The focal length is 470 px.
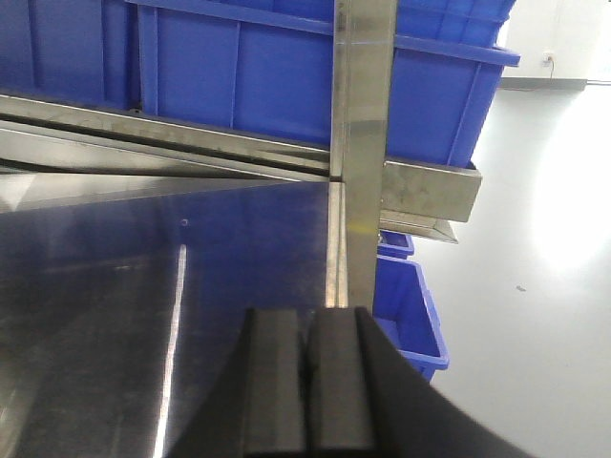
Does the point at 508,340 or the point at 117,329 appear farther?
the point at 508,340

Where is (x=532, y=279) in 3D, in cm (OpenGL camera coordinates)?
(105.4, -30.5, -221.4)

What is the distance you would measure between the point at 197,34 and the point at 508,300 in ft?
6.250

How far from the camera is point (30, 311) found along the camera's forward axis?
1.106 ft

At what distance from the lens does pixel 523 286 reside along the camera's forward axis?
2.155 meters

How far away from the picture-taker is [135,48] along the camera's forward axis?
630mm

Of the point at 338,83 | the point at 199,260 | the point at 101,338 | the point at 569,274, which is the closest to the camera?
the point at 101,338

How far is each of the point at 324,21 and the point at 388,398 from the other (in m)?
0.521

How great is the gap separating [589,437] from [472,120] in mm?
1234

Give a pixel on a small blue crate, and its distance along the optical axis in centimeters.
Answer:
(410, 304), 132.3 centimeters

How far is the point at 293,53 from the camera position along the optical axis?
1.795 feet

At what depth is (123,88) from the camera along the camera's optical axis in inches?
25.24

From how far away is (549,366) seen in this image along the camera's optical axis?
1671 mm

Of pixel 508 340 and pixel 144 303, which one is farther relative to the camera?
pixel 508 340

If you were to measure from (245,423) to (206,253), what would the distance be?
355mm

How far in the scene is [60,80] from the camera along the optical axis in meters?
0.634

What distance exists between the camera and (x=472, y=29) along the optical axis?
1.907 feet

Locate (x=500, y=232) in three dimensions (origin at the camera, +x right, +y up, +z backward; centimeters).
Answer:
(108.5, -10.5, -264.0)
